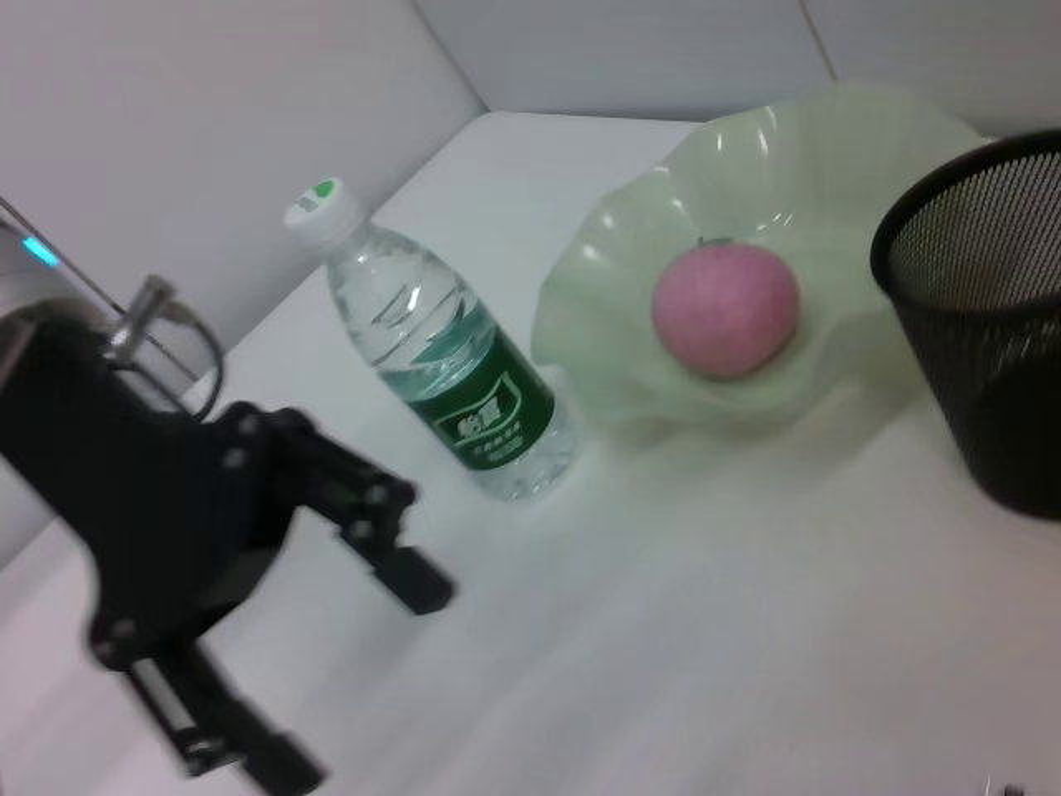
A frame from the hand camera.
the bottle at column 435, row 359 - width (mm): 56
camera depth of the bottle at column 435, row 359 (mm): 445
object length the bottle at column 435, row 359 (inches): 7
